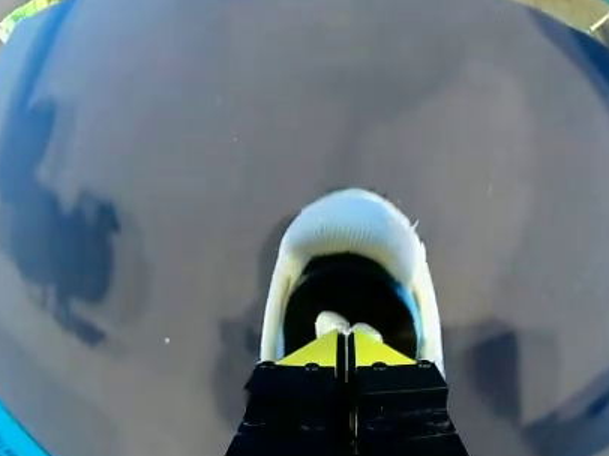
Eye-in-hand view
The difference in camera distance, the spot at (x=515, y=81) minus the spot at (x=480, y=393), is 30 mm.
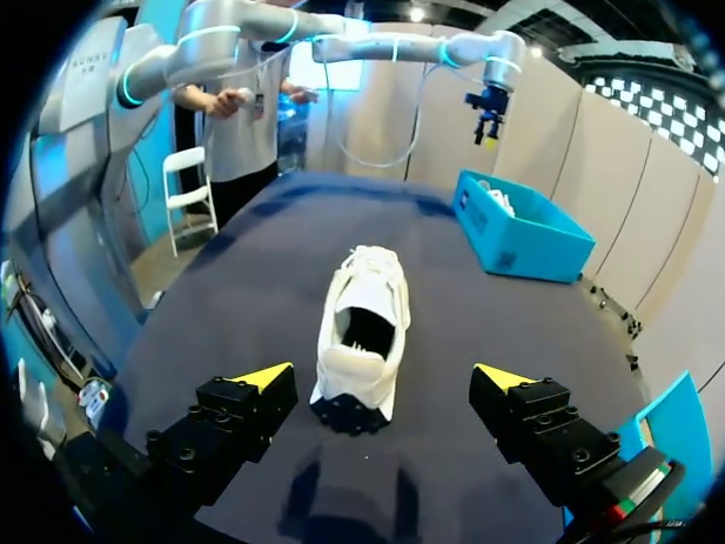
The difference in camera distance, the spot at (x=391, y=155) minus the spot at (x=468, y=87), is 548 mm.
